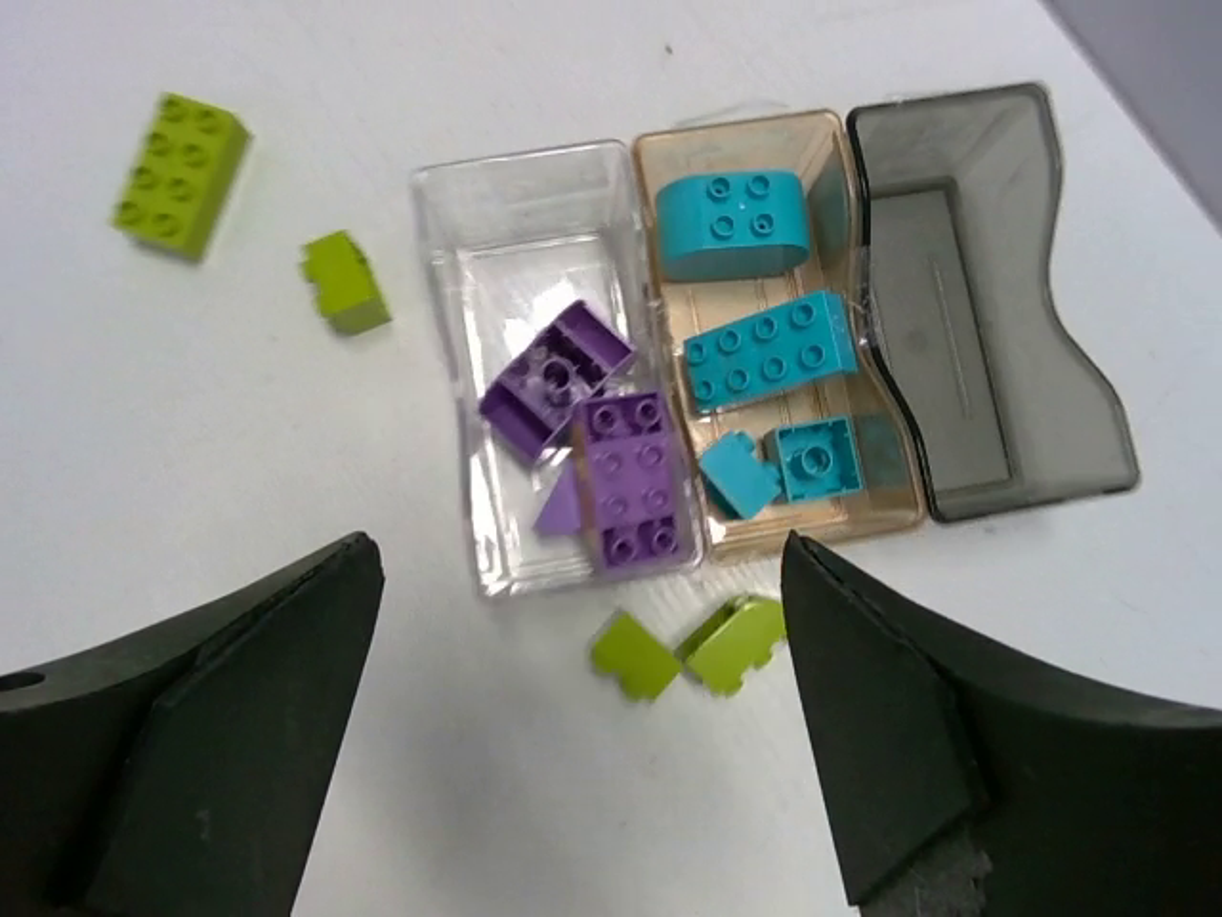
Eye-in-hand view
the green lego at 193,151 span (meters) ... 0.06
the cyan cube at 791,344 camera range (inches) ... 11
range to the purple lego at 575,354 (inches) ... 11
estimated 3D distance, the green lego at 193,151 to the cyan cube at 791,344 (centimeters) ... 26
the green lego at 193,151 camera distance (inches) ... 12
